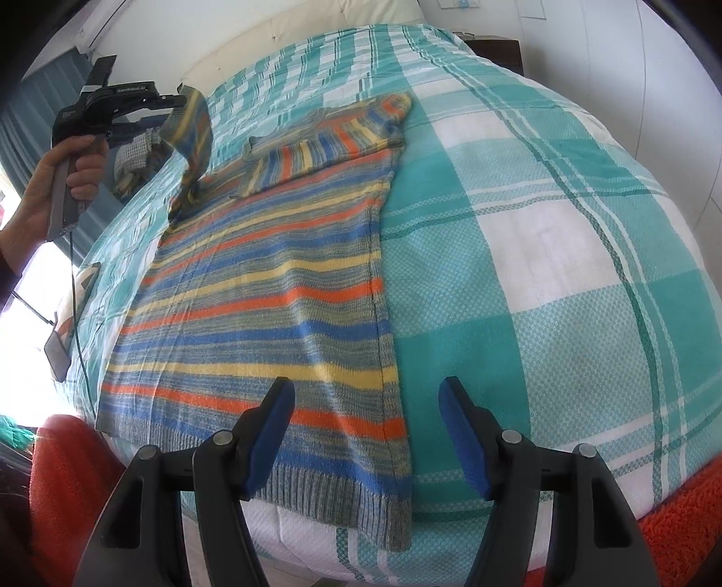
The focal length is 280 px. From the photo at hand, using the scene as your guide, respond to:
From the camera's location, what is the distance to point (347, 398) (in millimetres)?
135

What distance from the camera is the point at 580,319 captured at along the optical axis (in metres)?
0.113

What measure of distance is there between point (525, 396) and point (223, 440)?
0.125 meters

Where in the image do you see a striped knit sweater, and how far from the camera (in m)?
[270,289], 0.195 m

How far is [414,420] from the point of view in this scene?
0.125 m

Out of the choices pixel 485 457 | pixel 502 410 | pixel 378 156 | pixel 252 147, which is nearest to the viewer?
pixel 485 457

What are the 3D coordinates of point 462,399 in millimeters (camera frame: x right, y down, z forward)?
(36, 33, 92)

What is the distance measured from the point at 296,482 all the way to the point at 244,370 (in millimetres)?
78

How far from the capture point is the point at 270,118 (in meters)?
0.508

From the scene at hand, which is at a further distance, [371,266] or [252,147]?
[252,147]

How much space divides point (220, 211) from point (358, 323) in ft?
0.924

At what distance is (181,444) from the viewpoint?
15.7 centimetres

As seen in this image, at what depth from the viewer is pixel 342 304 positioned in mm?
168

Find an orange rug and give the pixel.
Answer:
(67, 487)

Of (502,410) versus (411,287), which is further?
(411,287)

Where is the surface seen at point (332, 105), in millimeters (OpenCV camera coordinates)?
(-56, -374, 412)

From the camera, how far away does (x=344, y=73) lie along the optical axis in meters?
0.714

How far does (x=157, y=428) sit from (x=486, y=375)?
247 mm

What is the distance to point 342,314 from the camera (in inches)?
6.46
